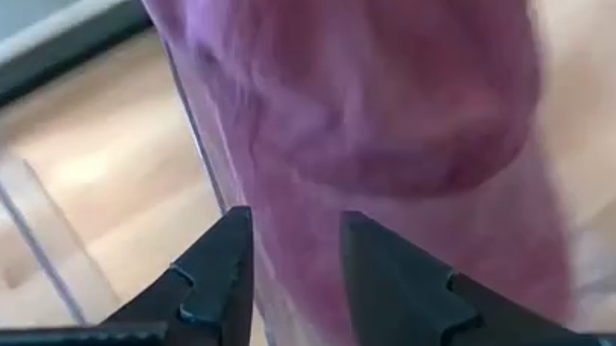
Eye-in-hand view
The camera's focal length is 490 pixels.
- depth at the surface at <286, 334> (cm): 24.7
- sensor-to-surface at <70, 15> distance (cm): 29.4
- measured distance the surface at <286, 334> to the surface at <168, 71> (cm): 16.6
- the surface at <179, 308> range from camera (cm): 6.3
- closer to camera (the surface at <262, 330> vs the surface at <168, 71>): surface at <262, 330>
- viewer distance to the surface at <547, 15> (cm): 30.4
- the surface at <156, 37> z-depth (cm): 29.7
